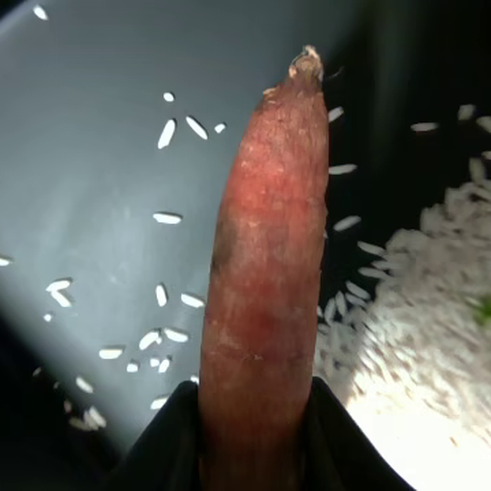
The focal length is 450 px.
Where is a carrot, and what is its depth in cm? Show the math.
Pixel: (263, 291)
Edge pixels: (211, 263), (318, 274)
Size in pixels = √((318 - 211)² + (274 - 263)²) = 108 px
Physical size ≈ 1.9 cm
Depth = focal length · physical size / size in pixels = 450 · 1.9 / 108 = 7.9 cm
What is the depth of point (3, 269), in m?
0.123
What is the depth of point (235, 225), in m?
0.076
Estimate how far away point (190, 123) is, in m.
0.109
